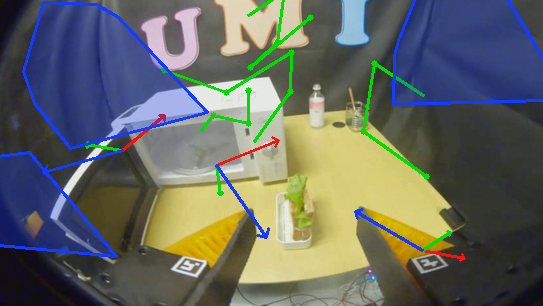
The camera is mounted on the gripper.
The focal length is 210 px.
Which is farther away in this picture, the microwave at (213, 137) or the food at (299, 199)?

That would be the microwave.

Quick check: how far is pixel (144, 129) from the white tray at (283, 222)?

approx 425 millimeters

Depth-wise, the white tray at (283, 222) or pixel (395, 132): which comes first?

The white tray at (283, 222) sits closer.

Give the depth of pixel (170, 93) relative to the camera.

Roughly 644 millimeters.

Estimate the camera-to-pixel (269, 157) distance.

Roughly 517 millimeters.

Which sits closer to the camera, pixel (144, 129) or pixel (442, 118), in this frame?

Pixel (144, 129), I think.

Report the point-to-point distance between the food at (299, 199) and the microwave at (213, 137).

Straight line: 452 millimeters.

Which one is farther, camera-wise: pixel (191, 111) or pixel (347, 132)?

I'd go with pixel (347, 132).

